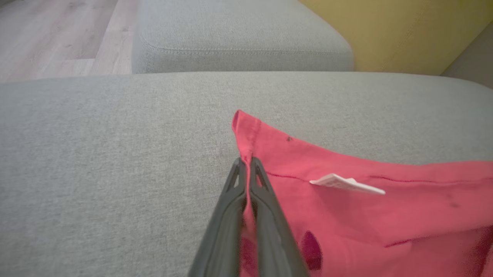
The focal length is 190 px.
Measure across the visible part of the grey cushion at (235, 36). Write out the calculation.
Actual span: about 51.6 cm
Endpoints: (134, 36), (341, 36)
Span in pixels = 341 - 134 = 207 px
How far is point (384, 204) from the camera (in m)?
0.121
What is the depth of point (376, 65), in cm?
51.3
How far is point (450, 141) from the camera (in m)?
0.209
